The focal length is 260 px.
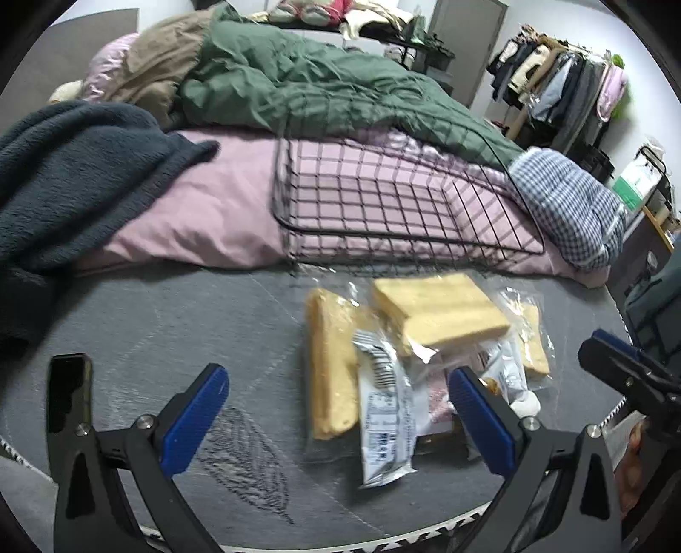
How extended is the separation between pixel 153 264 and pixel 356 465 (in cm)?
31.2

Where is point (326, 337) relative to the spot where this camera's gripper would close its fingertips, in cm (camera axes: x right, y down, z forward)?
(-0.8, -0.1, 5.7)

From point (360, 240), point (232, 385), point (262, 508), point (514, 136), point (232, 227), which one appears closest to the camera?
point (262, 508)

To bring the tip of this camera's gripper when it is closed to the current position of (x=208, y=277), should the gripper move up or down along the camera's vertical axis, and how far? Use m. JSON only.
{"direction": "up", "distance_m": 0.050}

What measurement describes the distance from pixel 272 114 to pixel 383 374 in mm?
496

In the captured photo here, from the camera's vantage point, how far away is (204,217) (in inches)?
10.68

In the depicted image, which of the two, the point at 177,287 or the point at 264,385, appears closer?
the point at 264,385

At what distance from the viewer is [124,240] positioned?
0.761 feet

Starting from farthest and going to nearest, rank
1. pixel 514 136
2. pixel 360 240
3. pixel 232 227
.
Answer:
pixel 514 136, pixel 360 240, pixel 232 227

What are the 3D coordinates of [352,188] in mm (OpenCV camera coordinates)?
(22, -152, 369)

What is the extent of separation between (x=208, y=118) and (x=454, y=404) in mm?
638

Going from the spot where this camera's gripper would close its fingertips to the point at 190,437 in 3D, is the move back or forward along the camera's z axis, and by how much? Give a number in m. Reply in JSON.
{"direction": "back", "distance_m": 0.062}

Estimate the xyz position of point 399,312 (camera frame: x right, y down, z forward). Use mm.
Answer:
(50, 18, 204)

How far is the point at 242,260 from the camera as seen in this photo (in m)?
0.276

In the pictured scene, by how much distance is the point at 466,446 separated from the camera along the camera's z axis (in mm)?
207

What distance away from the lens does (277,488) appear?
165 mm

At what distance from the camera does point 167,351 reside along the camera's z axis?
213mm

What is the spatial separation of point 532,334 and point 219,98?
2.317 feet

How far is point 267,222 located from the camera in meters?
0.286

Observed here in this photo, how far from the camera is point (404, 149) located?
0.457 meters

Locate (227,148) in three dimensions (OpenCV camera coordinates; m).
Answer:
(-0.206, -0.266, 0.407)

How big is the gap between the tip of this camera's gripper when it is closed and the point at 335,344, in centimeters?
5.6

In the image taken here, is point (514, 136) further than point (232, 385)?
Yes

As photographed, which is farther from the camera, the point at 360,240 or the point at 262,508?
the point at 360,240

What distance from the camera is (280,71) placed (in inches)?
22.50

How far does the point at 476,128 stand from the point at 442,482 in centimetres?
77.2

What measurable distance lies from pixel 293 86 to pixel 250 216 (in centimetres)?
44.4
